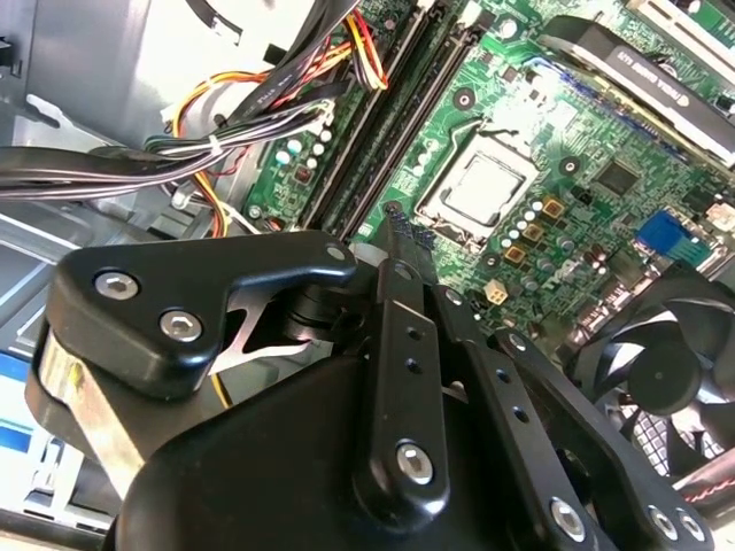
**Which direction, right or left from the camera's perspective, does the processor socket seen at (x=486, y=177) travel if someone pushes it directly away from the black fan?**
left

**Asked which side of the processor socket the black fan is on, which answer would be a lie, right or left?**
left

